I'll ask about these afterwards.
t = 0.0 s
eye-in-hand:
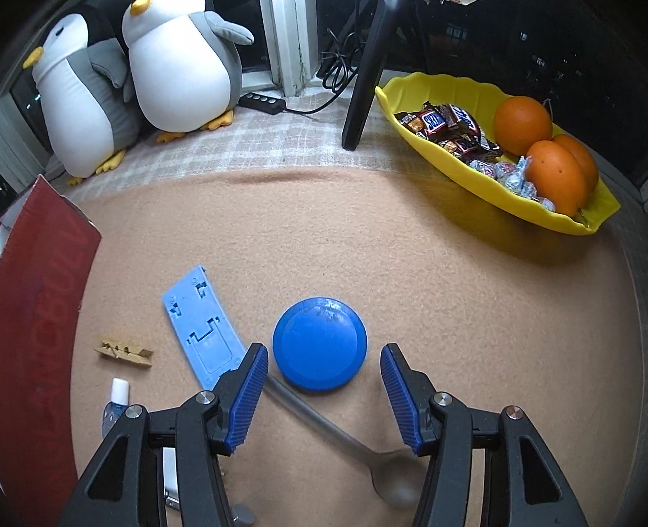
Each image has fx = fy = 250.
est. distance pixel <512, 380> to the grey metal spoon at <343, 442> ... 116 mm.
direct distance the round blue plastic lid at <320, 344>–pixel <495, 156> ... 235 mm.
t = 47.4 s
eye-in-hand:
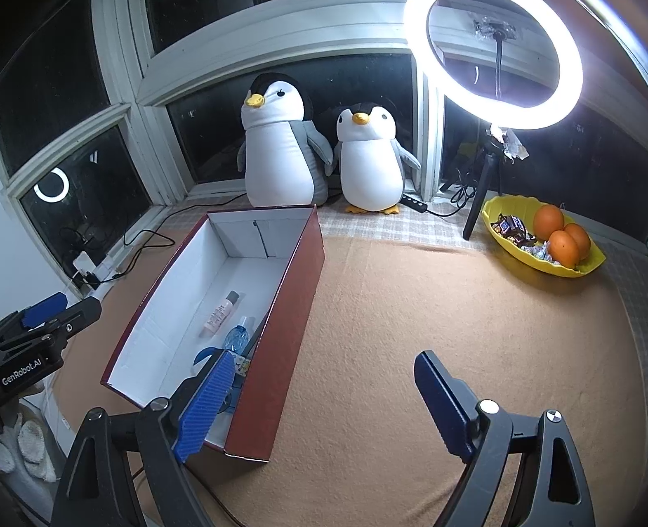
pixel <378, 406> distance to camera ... 239 mm.
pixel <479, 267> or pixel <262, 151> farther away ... Pixel <262, 151>.
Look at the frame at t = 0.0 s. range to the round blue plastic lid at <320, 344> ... 124 mm.
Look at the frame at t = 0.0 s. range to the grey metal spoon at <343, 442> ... 112 mm.
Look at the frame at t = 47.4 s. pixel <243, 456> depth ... 158 mm.
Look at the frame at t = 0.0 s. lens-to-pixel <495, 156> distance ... 192 mm.
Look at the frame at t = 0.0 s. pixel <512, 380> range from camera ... 119 mm.
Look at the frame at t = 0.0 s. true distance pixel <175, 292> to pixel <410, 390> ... 147 mm.
